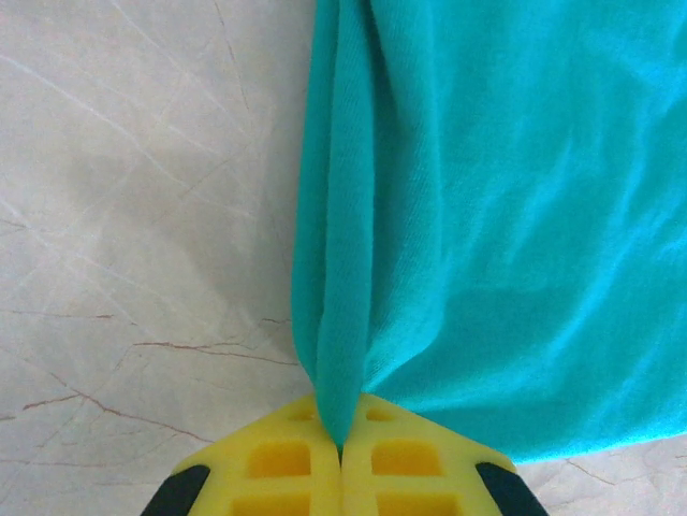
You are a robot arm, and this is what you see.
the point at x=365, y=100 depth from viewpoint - 9.2 centimetres.
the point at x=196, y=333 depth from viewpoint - 9.6 centimetres.
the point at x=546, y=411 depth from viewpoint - 12.9 centimetres.
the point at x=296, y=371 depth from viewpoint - 10.6 centimetres.
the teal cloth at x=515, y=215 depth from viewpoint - 12.2 centimetres.
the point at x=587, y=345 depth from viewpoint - 13.7 centimetres.
